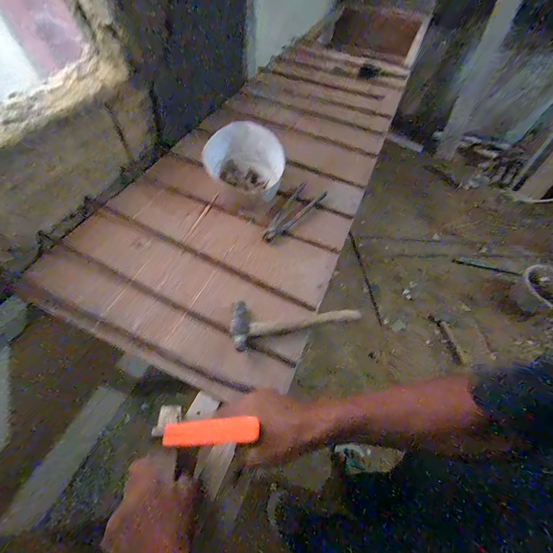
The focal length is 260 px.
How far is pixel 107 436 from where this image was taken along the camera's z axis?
1.174 feet

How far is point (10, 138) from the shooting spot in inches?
18.54

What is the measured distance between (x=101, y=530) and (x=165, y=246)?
45.8 cm

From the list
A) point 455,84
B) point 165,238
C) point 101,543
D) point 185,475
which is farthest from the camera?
point 165,238

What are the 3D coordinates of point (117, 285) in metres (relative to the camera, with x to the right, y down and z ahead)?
(-0.333, 0.019, 0.549)

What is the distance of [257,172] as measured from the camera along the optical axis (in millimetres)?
691

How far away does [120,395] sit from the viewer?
1.354 feet

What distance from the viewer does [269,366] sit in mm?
459

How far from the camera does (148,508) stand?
307 mm

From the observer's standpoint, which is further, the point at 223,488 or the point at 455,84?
the point at 223,488

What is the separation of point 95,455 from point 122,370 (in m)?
0.135

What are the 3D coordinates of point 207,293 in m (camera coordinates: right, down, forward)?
(-0.138, 0.034, 0.525)

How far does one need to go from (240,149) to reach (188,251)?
11.77 inches

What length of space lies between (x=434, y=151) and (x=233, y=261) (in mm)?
397

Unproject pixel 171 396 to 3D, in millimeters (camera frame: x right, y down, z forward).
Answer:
(-172, 196, 429)

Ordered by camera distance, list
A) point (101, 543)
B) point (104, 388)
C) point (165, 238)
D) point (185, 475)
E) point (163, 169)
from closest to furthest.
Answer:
point (101, 543) → point (185, 475) → point (104, 388) → point (165, 238) → point (163, 169)

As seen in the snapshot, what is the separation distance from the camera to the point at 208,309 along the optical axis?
0.512 meters

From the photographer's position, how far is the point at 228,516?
1.091 ft

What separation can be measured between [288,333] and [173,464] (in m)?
0.254

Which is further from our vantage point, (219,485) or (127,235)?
(127,235)

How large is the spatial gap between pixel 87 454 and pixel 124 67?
77.2cm

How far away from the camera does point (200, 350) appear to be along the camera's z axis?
0.467 metres

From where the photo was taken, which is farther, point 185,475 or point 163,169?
point 163,169
